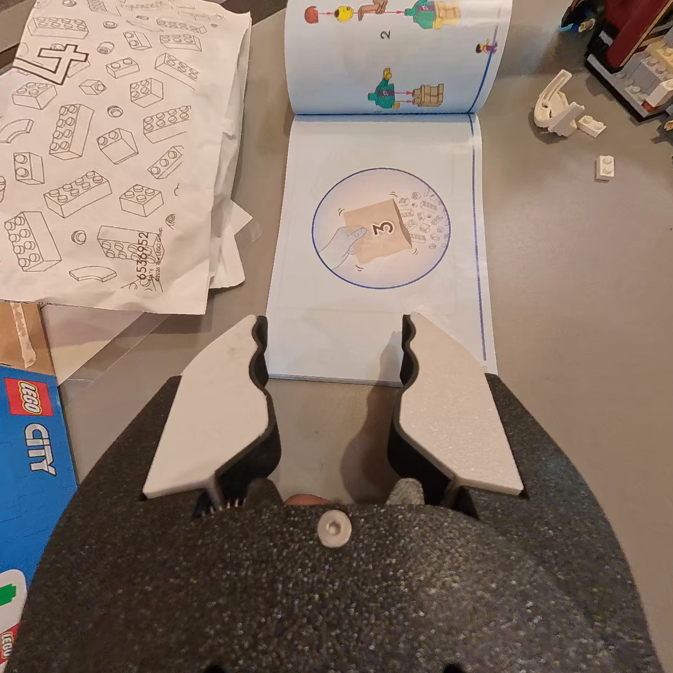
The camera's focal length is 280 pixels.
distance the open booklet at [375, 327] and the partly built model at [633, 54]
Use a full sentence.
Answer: The open booklet at [375, 327] and the partly built model at [633, 54] are 25.5 centimetres apart.
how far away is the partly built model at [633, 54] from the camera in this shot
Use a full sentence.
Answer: Looking through the camera, the partly built model at [633, 54] is about 18.8 centimetres away.
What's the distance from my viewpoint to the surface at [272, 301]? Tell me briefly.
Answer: The depth of the surface at [272, 301] is 16.7 centimetres.
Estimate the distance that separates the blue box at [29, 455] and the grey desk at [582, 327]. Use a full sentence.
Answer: The direct distance between the blue box at [29, 455] and the grey desk at [582, 327] works out to 28.2 centimetres.
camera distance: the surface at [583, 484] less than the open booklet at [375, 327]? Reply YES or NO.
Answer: YES
